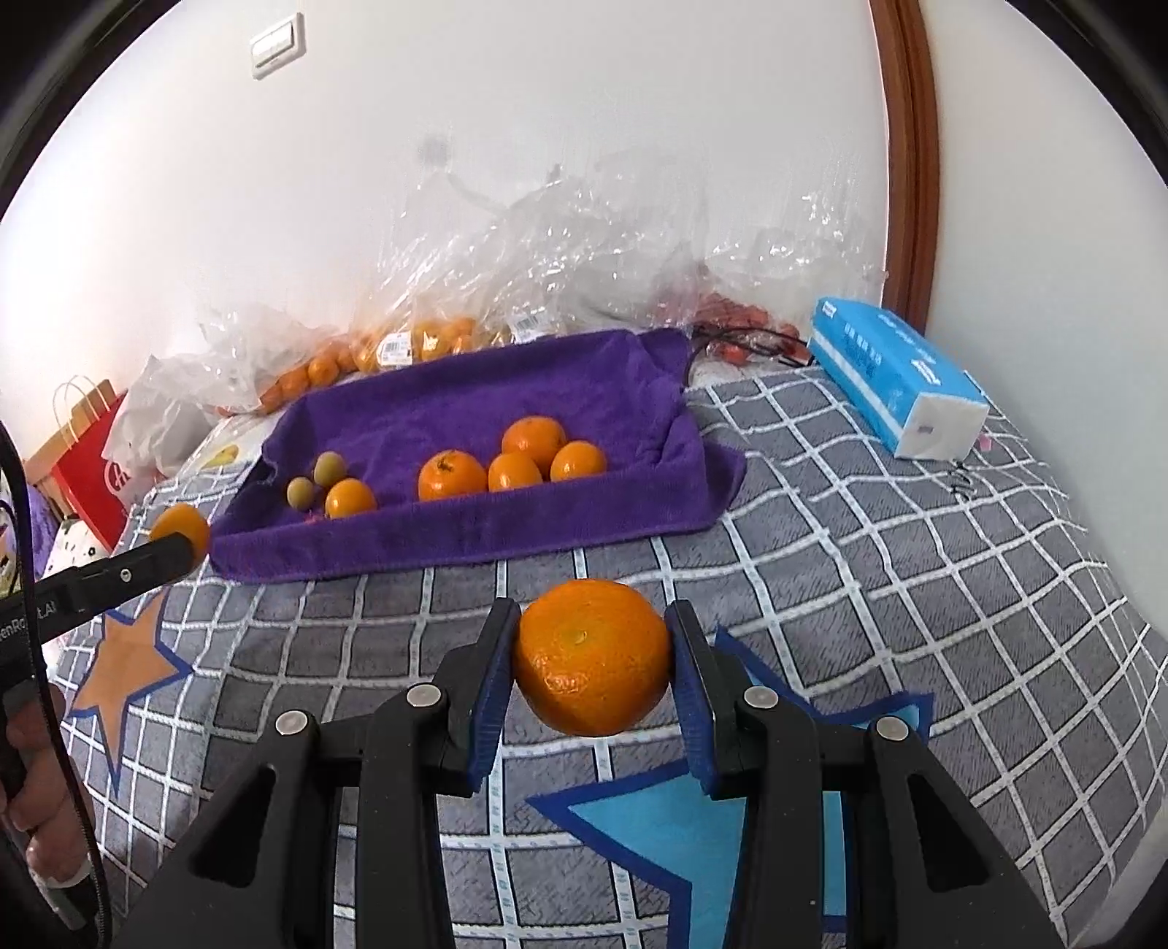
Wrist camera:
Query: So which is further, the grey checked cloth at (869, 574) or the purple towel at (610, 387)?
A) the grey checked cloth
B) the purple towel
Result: B
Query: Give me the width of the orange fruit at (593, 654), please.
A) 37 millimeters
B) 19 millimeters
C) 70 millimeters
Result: A
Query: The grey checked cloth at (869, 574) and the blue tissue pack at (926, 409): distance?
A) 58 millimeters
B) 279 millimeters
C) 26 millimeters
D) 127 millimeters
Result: D
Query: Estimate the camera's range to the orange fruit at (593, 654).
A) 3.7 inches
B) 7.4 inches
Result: A
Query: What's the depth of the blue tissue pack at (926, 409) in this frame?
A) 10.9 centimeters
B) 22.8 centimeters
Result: B
